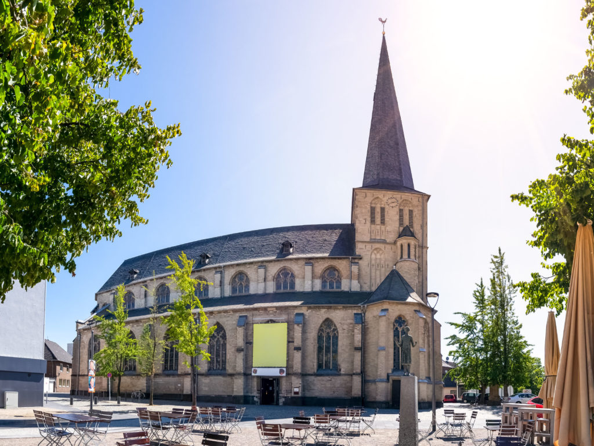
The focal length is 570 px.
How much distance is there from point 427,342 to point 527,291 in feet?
90.4

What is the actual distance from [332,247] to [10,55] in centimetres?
4279

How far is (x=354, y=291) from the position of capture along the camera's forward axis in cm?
4609

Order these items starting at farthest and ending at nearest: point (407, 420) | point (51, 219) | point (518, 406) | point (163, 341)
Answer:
point (163, 341), point (518, 406), point (407, 420), point (51, 219)

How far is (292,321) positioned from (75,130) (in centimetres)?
3590

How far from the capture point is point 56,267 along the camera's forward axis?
986 cm

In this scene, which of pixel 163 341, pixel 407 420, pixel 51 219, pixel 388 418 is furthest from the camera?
pixel 163 341

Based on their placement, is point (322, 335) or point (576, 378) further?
point (322, 335)

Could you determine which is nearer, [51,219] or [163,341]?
[51,219]

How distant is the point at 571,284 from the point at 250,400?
1458 inches

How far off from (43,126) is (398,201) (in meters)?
42.1

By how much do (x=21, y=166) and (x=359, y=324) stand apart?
3659 cm

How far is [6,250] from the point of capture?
731 centimetres

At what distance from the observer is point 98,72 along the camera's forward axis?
9.74 metres

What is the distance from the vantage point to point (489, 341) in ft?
165

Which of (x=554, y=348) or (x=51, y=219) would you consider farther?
(x=554, y=348)

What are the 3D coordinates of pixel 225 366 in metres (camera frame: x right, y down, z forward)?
(-5.80, 11.67, 46.53)

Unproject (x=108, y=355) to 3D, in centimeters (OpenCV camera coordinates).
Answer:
(-1422, 1002, 4306)

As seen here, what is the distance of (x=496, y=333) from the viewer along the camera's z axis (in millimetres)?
50406

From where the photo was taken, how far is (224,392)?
45.5 metres

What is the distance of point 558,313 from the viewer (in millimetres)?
17484

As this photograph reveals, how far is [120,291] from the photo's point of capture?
4744 centimetres

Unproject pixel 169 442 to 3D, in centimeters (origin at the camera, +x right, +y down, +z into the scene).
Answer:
(-381, 656, 1706)
